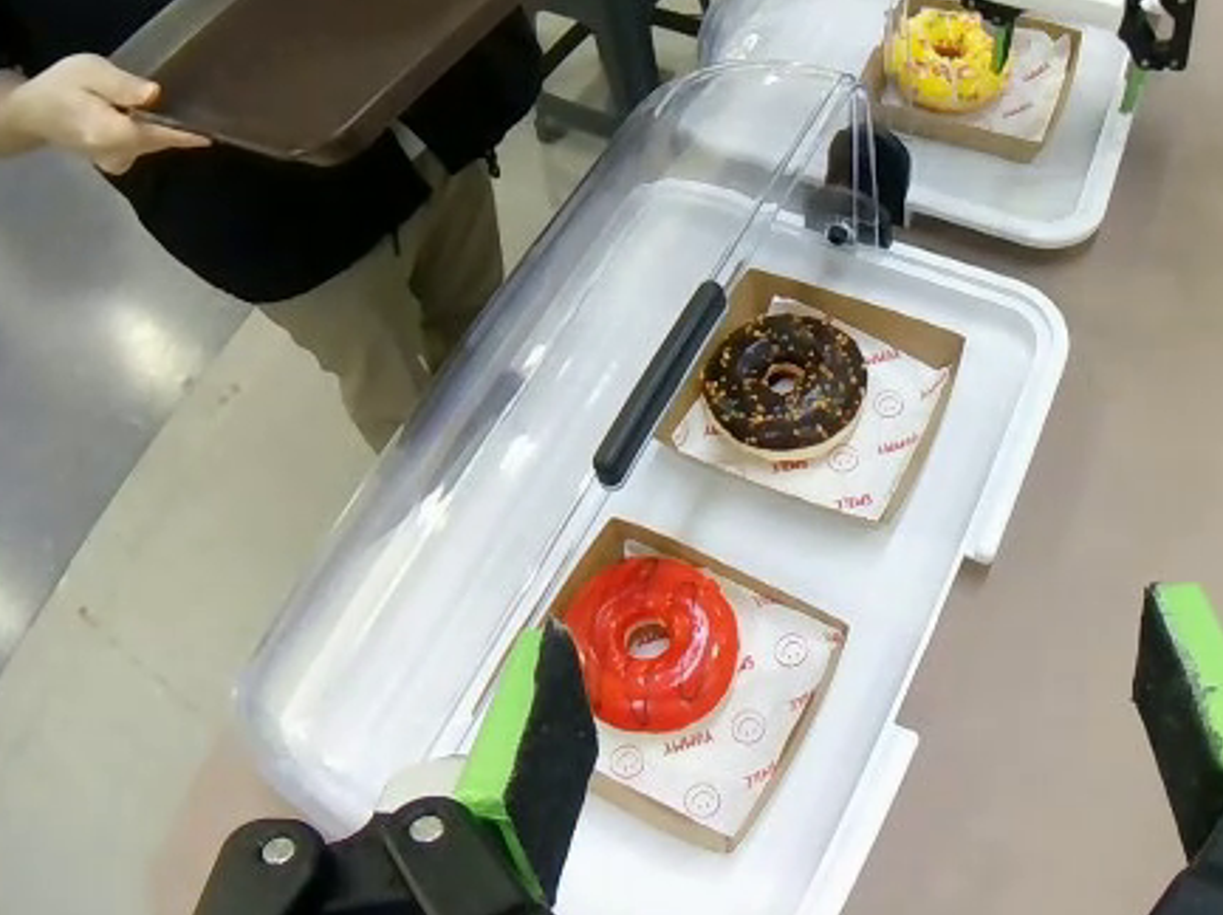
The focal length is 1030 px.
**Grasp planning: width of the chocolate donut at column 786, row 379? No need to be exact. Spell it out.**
ten centimetres

